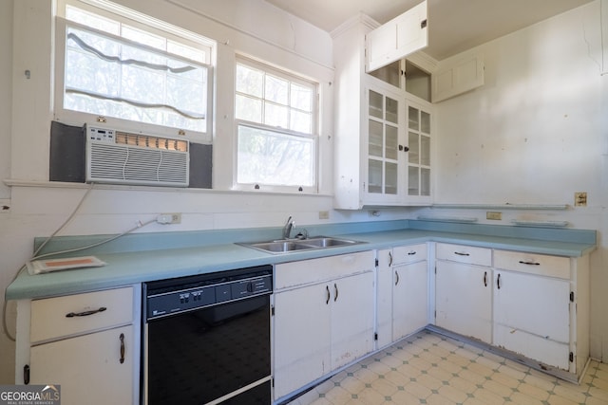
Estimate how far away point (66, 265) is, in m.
1.182
